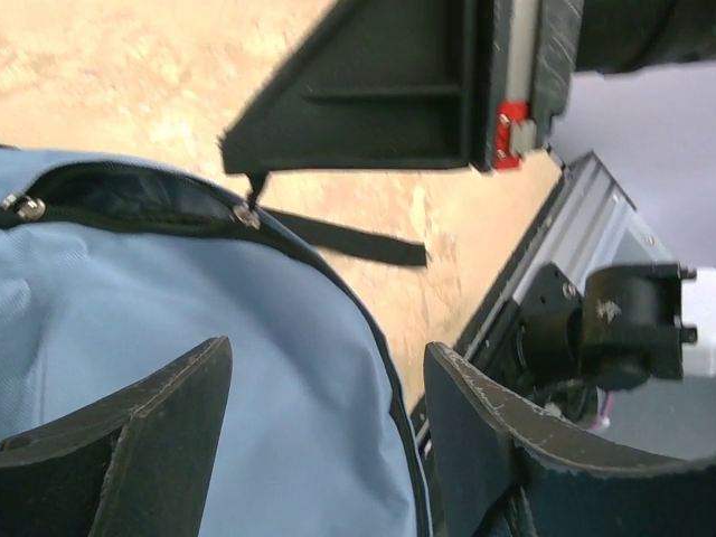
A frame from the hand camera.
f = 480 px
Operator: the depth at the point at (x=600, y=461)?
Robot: Approximately 6.1 cm
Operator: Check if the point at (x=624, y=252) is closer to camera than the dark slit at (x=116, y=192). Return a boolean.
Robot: False
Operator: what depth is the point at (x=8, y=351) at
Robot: Approximately 19.7 cm
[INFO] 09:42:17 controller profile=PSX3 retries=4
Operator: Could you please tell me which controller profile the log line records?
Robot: The log line records the controller profile as PSX3.
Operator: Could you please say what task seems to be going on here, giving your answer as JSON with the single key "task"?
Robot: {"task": "opening or closing a zipper"}
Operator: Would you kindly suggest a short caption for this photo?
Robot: Robot gripper at a blue fabric item's zipper
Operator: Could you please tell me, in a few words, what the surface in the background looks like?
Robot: Tan, mottled surface
